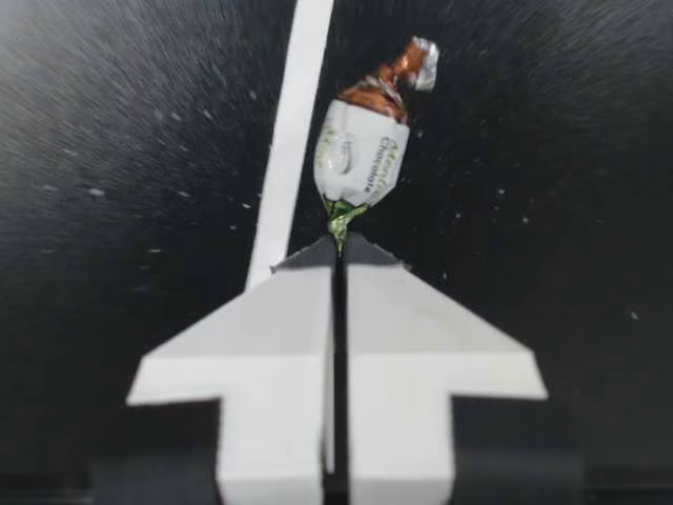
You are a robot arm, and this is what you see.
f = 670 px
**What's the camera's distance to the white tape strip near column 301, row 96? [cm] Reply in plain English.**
In camera coordinates, the white tape strip near column 301, row 96 has a depth of 18.4 cm.

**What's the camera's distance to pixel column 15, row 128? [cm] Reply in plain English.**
In camera coordinates, pixel column 15, row 128 has a depth of 18.1 cm.

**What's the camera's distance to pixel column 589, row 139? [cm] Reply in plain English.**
In camera coordinates, pixel column 589, row 139 has a depth of 19.5 cm.

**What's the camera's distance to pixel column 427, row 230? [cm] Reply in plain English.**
In camera coordinates, pixel column 427, row 230 has a depth of 19.9 cm.

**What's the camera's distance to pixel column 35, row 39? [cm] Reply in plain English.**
In camera coordinates, pixel column 35, row 39 has a depth of 17.4 cm.

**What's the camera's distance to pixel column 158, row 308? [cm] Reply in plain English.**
In camera coordinates, pixel column 158, row 308 has a depth of 19.7 cm.

